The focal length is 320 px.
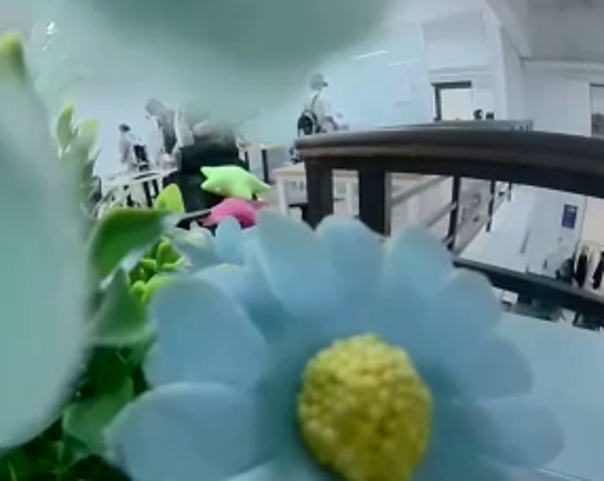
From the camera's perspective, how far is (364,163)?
684mm

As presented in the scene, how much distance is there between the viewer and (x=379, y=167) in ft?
2.193

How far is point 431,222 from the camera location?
60.11 inches

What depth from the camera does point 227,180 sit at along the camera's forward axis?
1630 mm

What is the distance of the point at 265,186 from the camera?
1744 mm
